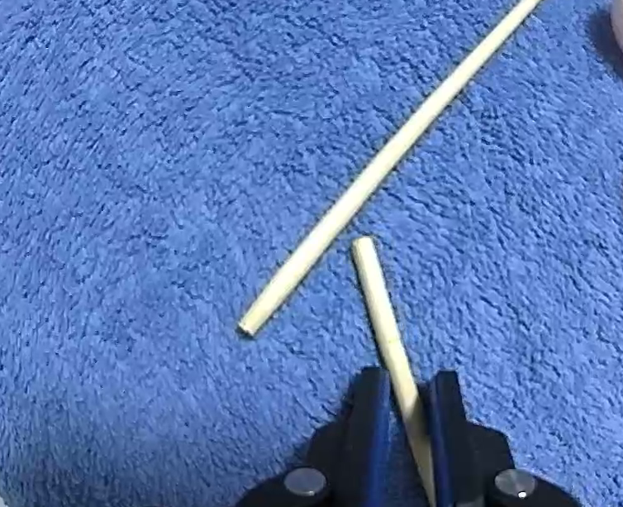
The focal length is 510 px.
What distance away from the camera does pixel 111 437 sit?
0.353ft

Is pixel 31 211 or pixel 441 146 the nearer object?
pixel 31 211

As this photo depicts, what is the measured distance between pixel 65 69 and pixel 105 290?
6.5 centimetres

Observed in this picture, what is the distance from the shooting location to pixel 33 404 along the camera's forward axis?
0.106 m

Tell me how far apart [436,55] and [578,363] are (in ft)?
0.349

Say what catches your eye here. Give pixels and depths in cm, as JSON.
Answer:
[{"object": "wooden chopstick", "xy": [381, 303], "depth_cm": 12.5}, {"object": "blue towel", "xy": [168, 43], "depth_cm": 13.5}]

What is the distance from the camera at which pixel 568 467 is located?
12.3 centimetres

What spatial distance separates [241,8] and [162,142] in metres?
0.051

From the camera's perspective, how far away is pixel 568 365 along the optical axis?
131 millimetres

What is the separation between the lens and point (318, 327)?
0.123 metres

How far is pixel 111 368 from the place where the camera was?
0.368 feet

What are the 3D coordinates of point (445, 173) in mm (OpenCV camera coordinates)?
(38, -23, 140)

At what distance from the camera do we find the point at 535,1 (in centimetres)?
16.5

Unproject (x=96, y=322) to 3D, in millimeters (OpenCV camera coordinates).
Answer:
(-52, 16, 114)

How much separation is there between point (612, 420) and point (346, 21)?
150 mm

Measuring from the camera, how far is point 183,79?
13.2 centimetres

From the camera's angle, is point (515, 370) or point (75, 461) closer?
point (75, 461)
